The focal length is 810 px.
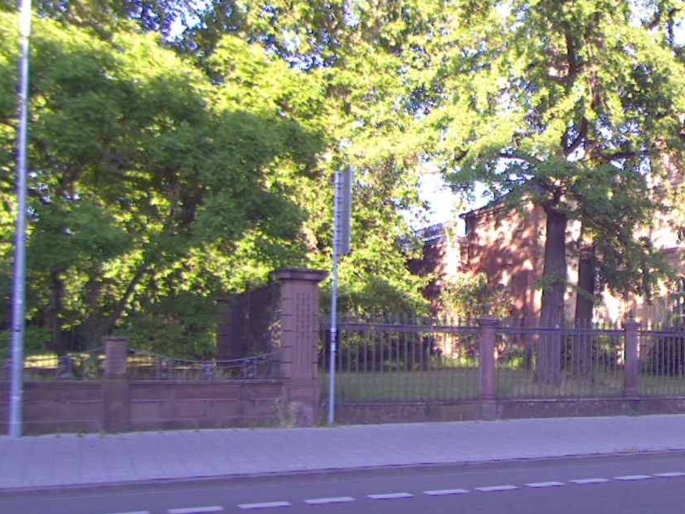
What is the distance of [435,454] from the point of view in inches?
437

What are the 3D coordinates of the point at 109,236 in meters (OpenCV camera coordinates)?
(-3.85, -0.29, 14.78)

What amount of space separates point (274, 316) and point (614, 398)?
298 inches

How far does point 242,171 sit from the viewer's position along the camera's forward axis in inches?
603

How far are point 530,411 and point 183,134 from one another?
8.36 meters

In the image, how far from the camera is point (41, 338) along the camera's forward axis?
702 inches

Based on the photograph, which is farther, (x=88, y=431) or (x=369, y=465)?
(x=88, y=431)

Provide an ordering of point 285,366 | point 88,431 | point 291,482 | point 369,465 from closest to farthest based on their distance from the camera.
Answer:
point 291,482 → point 369,465 → point 88,431 → point 285,366

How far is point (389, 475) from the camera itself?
10090 millimetres

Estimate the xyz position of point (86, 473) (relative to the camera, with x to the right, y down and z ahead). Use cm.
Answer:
(-289, 241, 984)

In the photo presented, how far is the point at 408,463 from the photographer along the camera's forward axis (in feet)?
35.2

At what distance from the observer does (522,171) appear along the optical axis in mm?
17633

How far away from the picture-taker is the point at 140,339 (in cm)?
1679

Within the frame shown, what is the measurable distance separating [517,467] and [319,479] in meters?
2.81

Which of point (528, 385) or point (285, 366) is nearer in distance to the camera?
point (285, 366)

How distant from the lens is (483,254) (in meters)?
49.5

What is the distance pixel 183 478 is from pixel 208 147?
724 cm

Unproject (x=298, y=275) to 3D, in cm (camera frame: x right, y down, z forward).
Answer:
(-75, 34, 1512)

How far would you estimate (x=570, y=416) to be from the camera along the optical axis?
50.9 feet

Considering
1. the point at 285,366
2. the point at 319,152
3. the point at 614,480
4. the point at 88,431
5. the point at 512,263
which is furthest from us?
the point at 512,263

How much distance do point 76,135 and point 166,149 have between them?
1.73 meters

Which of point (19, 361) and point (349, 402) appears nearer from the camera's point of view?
point (19, 361)

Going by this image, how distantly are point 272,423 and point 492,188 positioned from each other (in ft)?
21.6
